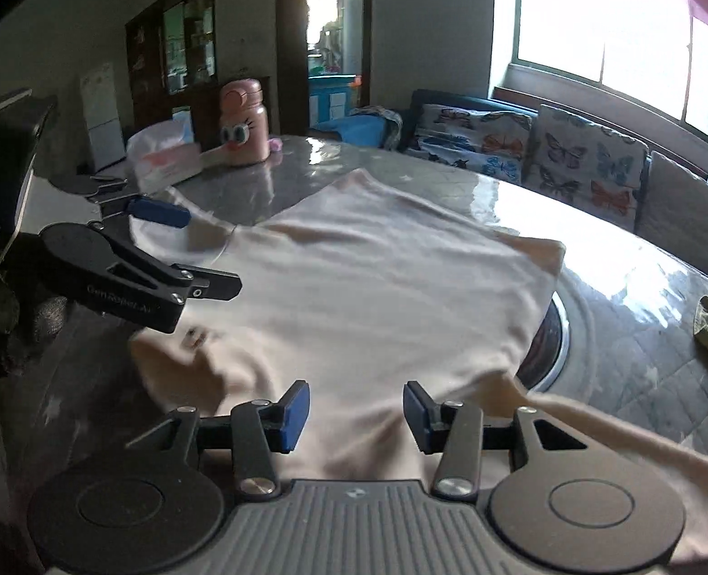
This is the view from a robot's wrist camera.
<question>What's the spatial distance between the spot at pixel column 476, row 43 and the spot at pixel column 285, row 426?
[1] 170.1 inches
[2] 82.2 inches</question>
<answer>2</answer>
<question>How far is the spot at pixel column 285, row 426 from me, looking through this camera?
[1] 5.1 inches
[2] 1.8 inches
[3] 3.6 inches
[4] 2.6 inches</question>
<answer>3</answer>
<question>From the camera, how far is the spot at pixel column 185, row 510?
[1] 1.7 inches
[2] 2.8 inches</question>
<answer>1</answer>
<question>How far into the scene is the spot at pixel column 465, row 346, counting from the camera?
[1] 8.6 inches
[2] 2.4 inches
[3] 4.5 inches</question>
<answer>1</answer>
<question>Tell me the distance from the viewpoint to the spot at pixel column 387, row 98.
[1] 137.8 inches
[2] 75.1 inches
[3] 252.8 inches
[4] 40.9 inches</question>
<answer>2</answer>
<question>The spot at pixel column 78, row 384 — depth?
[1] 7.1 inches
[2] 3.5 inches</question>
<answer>1</answer>
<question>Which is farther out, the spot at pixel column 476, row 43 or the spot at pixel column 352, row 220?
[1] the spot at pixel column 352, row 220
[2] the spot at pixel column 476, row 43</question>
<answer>2</answer>
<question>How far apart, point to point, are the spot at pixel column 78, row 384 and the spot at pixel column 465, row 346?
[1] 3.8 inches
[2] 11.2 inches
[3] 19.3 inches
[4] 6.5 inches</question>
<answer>2</answer>
